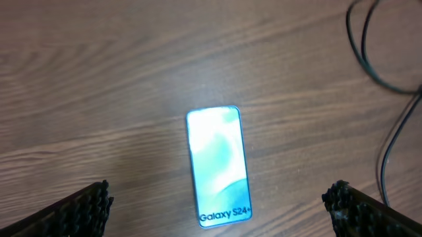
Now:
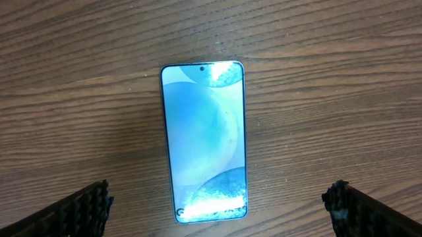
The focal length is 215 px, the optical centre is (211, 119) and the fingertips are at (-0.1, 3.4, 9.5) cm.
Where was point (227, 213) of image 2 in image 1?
[237, 216]
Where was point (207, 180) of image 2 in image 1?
[221, 190]
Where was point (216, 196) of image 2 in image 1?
[228, 203]
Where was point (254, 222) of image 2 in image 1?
[257, 224]
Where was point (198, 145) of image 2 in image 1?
[213, 164]
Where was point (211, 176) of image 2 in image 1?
[223, 187]
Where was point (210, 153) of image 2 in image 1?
[222, 170]
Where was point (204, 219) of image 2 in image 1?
[220, 222]
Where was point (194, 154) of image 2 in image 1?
[211, 170]
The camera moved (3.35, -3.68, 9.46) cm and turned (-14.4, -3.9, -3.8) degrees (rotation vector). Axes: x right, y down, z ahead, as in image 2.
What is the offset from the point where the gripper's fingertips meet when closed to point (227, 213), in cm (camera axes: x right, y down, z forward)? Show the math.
Match in image 1: (237, 216)
Lens distortion: small
With the camera's turn undone = (237, 216) rotated by (14.4, 3.9, 3.8) degrees = (245, 159)
Parallax in y = 159 - 213 = -54 px
Pixels from centre = 159 - 119 = 40 px
Depth = (focal length * move down - pixels from centre * move ahead) / parallax = (215 * (-3.68) - 40 * 9.46) / (-54) = (-791.2 - 378.4) / (-54) = -1169.6 / (-54) = 21.7 cm
Right of the camera = (x - centre x) * depth / focal length = (227 - 211) * 21.7 / 215 = 1.6 cm
Down from the camera = (y - centre y) * depth / focal length = (213 - 119) * 21.7 / 215 = 9.5 cm
From the fingertips = (right, down, depth) - fingertips = (1.6, 9.5, 21.7) - (-0.1, 3.4, 9.5) = (1.7, 6.1, 12.2) cm
Would closing now pinch that exact spot? no
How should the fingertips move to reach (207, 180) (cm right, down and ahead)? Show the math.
Match in image 1: (221, 190)
Lens distortion: small
With the camera's turn undone = (221, 190) rotated by (14.4, 3.9, 3.8) degrees = (232, 135)
Parallax in y = 135 - 180 = -45 px
Pixels from centre = 135 - 119 = 16 px
Depth = (focal length * move down - pixels from centre * move ahead) / parallax = (215 * (-3.68) - 16 * 9.46) / (-45) = (-791.2 - 151.36) / (-45) = -942.56 / (-45) = 20.9 cm
Right of the camera = (x - centre x) * depth / focal length = (207 - 211) * 20.9 / 215 = -0.4 cm
Down from the camera = (y - centre y) * depth / focal length = (180 - 119) * 20.9 / 215 = 5.9 cm
From the fingertips = (right, down, depth) - fingertips = (-0.4, 5.9, 20.9) - (-0.1, 3.4, 9.5) = (-0.3, 2.5, 11.4) cm
Would closing now pinch that exact spot? no
